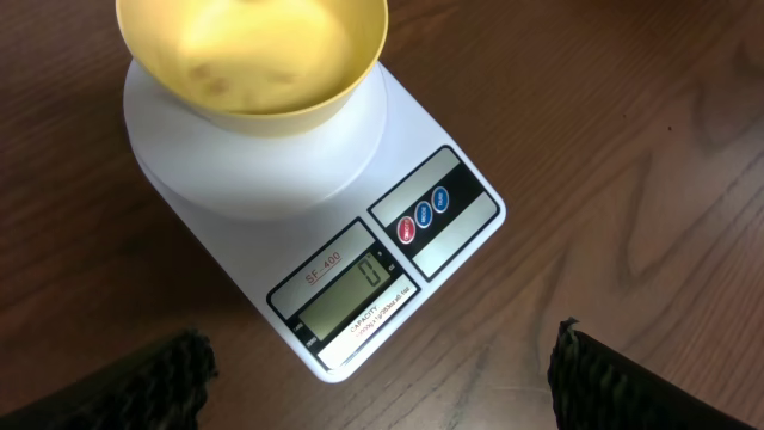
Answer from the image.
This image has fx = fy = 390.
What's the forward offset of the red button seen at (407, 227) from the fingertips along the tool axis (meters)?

0.129 meters

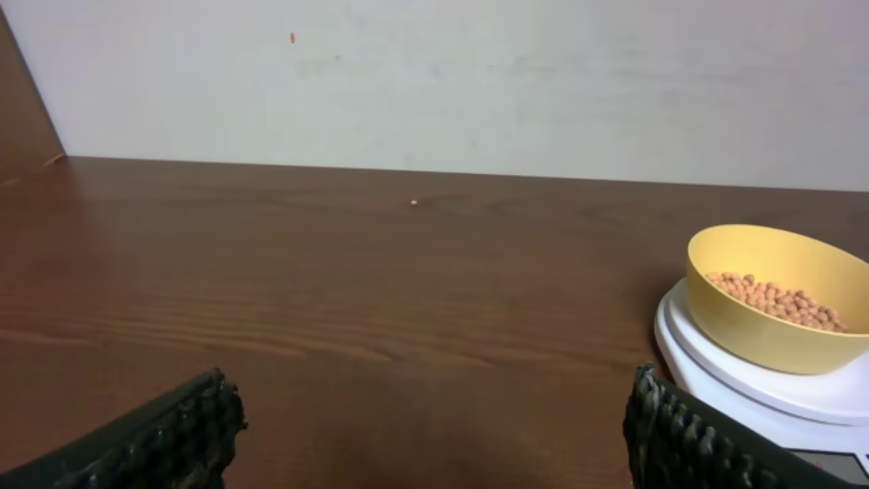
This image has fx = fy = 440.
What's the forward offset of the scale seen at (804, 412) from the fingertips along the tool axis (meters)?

0.116 meters

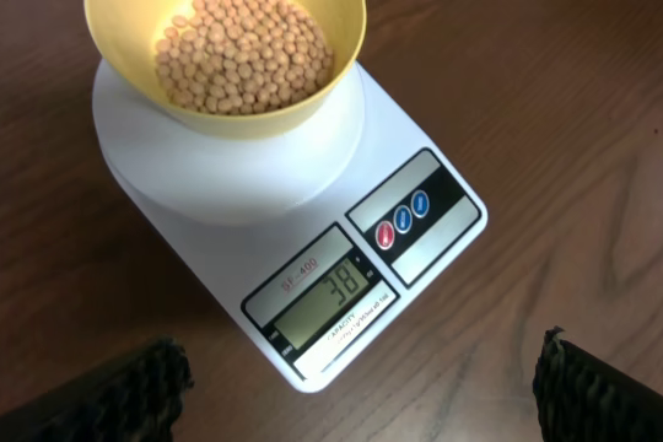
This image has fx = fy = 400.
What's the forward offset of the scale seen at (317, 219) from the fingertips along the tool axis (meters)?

0.125 meters

